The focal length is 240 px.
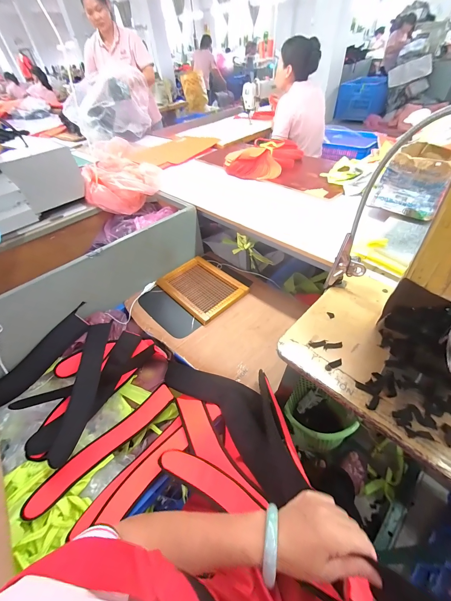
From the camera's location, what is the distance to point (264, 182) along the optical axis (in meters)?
1.096

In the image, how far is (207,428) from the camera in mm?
633

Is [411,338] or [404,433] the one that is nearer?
[404,433]

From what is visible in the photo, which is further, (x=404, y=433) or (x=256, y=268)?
(x=256, y=268)

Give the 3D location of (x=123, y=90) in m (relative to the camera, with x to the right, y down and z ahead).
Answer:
(-0.678, -1.395, 1.596)

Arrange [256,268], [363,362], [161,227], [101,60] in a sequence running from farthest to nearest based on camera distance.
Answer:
[101,60] > [256,268] > [161,227] > [363,362]

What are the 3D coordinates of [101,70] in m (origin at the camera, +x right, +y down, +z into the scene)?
(-0.879, -1.629, 1.698)

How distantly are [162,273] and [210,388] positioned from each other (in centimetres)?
53.5

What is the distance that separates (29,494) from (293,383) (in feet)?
2.340

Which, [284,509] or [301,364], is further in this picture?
[301,364]

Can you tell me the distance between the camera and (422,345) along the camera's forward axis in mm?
480

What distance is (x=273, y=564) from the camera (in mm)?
271

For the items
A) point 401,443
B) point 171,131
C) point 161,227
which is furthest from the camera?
point 171,131

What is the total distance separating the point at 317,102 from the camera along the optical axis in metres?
1.348

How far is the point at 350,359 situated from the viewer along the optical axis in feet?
1.580

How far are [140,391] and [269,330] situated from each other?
1.607 feet

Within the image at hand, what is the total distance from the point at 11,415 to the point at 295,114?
1.857 m

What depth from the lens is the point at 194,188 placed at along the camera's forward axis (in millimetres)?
1138

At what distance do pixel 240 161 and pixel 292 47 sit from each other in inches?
29.19

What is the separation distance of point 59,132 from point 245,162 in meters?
2.036

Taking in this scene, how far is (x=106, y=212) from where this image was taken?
1096 millimetres

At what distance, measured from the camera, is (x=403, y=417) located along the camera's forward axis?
401 millimetres

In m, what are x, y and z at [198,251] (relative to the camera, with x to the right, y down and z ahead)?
(-0.124, -0.228, 1.119)
